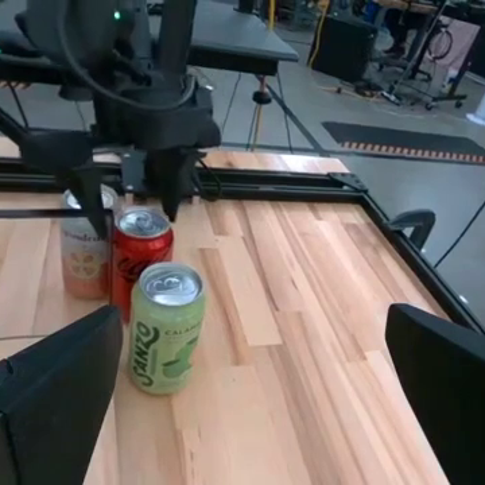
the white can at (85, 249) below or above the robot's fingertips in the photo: above
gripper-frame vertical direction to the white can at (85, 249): down
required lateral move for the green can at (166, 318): left
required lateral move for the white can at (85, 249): left
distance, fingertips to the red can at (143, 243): 32.7 cm
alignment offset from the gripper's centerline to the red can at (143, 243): left: 8.5 cm, down: 9.1 cm
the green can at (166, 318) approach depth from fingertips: 22.0 cm
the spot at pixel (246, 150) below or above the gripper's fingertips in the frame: above
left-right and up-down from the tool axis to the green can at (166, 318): left: 5.5 cm, down: 12.7 cm
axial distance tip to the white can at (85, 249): 33.0 cm
